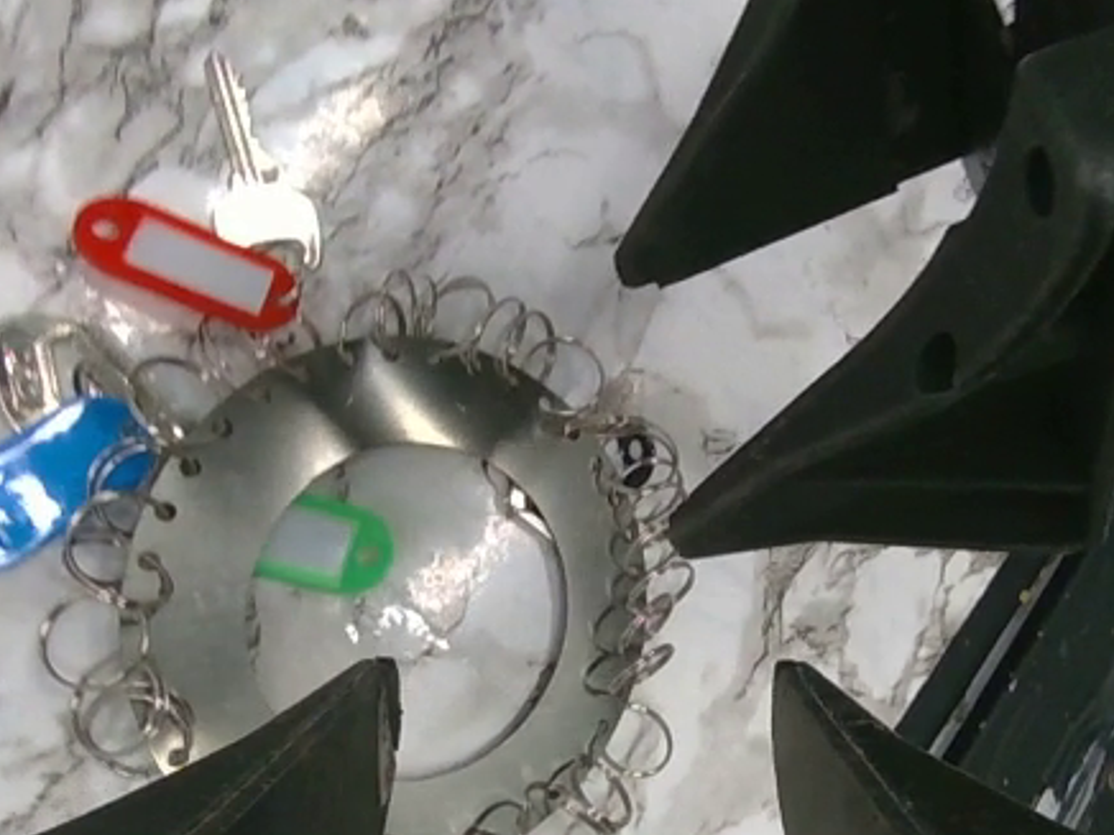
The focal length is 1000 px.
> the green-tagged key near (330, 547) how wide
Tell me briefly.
The green-tagged key near (330, 547): about 1.1 inches.
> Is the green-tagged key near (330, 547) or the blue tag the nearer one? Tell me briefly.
I'd say the blue tag.
